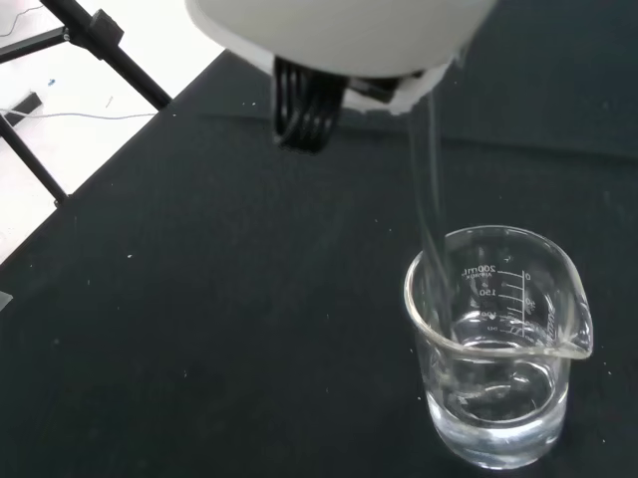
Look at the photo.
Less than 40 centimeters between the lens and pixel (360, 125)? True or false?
false

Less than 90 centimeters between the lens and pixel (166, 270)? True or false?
true

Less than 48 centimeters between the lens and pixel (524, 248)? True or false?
true

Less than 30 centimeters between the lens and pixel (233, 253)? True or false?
false

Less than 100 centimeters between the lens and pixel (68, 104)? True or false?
false

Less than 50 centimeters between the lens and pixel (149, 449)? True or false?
true

